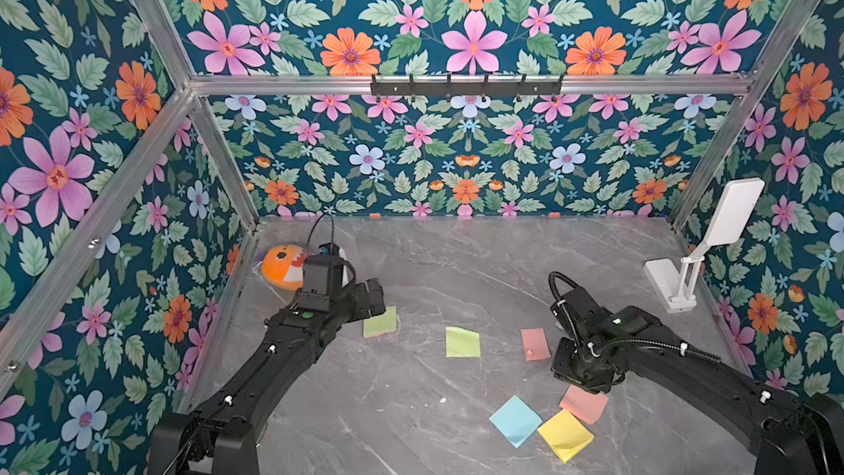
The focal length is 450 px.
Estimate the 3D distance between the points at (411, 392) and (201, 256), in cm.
58.1
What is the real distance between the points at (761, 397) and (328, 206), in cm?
104.6
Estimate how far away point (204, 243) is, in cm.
106.3
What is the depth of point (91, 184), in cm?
72.1
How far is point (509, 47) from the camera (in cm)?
90.1
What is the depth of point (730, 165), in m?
1.06
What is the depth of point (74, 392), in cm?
69.1
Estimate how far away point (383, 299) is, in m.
0.81
